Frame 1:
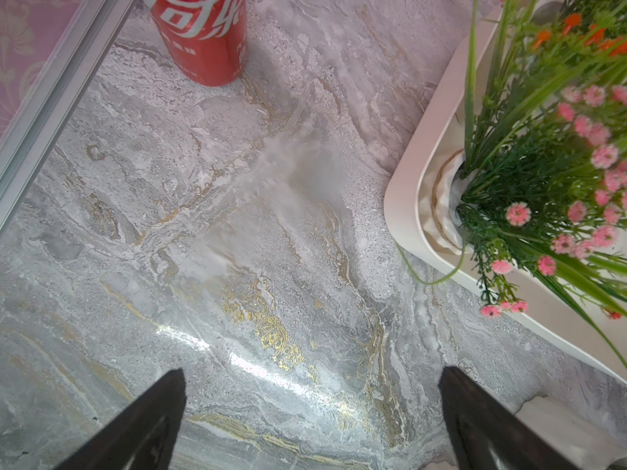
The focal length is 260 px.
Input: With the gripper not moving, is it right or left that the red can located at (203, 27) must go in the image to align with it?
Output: right
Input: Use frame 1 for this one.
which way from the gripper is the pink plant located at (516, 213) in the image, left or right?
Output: right
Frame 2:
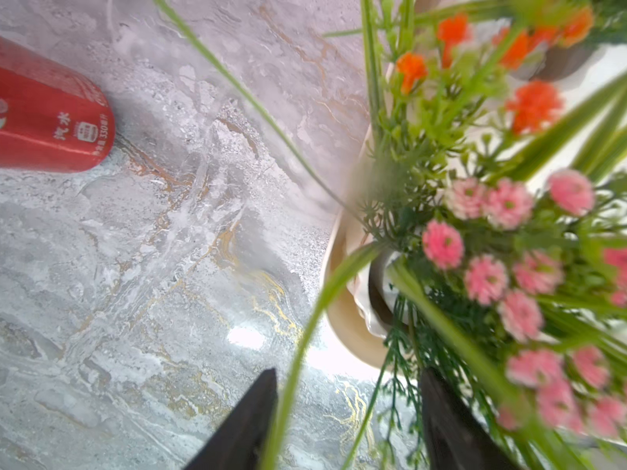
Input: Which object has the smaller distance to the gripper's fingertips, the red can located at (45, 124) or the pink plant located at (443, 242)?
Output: the pink plant
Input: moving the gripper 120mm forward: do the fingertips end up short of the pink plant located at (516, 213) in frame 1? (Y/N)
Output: N
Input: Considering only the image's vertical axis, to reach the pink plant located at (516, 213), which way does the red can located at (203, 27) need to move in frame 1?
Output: down
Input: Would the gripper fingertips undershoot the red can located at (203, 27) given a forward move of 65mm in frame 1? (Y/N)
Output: Y
